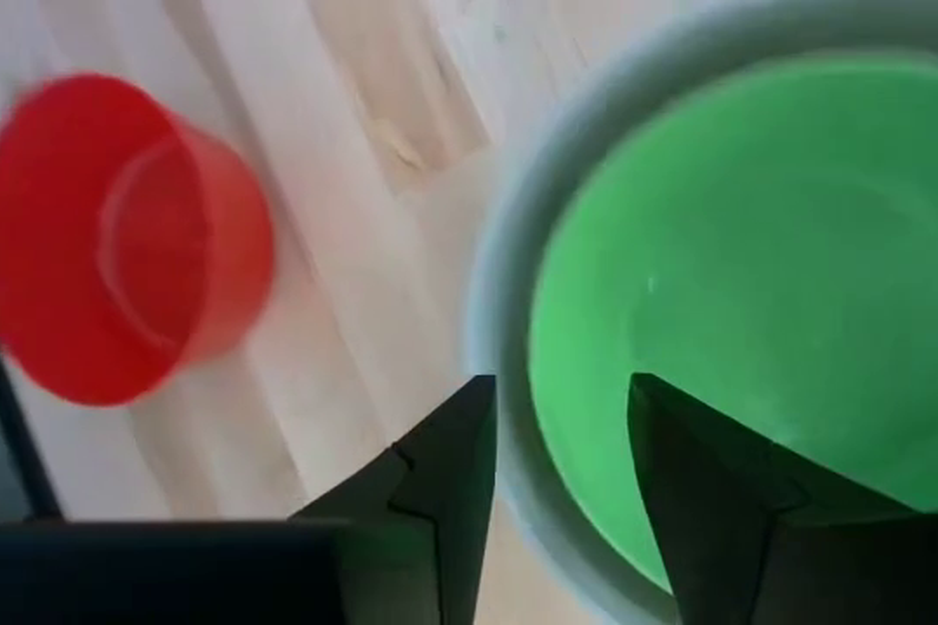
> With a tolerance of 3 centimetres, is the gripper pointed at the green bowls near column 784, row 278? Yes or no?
no
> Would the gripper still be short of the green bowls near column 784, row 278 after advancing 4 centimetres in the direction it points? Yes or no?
yes
